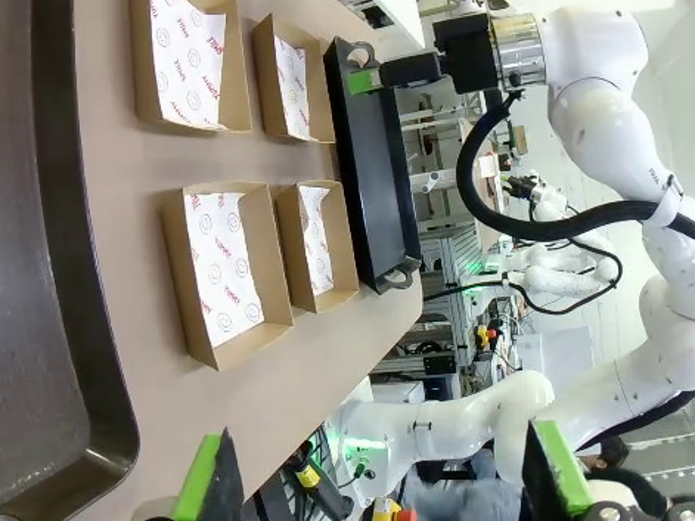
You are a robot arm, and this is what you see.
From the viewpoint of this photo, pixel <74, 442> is 29.1 centimeters away.
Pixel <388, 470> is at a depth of 96.1 centimeters.
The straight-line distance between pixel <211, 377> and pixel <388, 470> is 63.5 centimeters.
